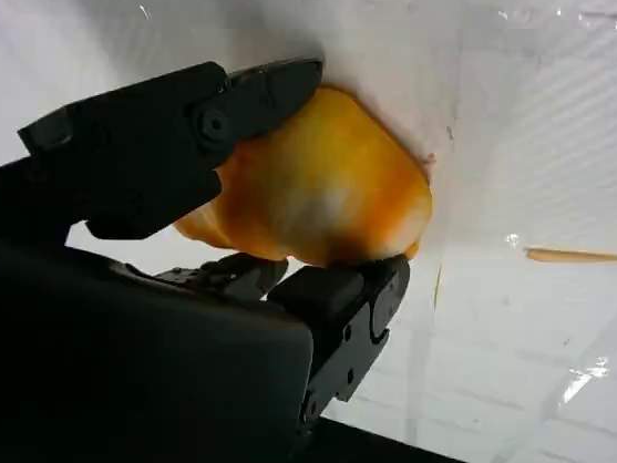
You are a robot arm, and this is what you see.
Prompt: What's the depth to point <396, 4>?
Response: Approx. 0.112 metres.

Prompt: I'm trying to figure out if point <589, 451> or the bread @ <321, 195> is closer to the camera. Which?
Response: The bread @ <321, 195>.

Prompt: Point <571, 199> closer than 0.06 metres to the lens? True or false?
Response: False.

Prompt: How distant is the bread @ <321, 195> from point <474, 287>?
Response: Approx. 0.110 metres.

